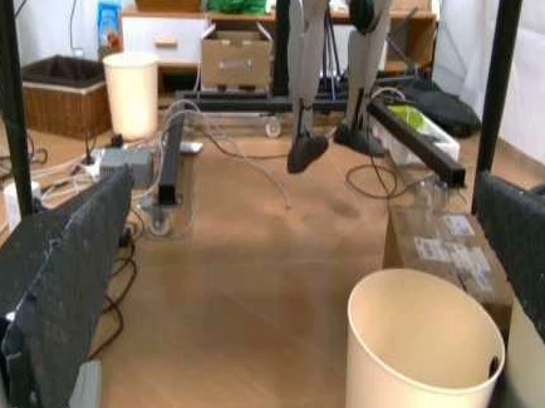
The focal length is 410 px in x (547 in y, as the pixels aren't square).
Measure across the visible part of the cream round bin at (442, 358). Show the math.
Physical span ~ 22.2 cm
Opposite edges: (347, 357), (504, 360)
Apparent span = sqrt((504 - 347)**2 + (360 - 357)**2) = 157 px
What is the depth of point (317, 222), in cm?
135.9
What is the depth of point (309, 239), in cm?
128.4
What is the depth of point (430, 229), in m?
0.925
